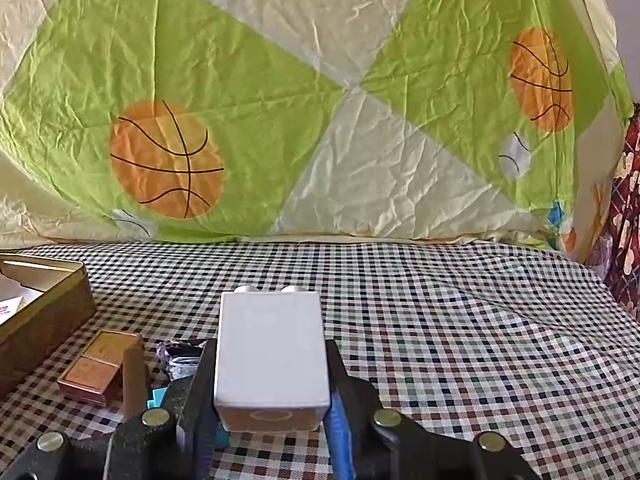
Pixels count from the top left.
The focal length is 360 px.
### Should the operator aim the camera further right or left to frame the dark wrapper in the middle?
left

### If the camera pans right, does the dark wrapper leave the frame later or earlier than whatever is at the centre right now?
earlier

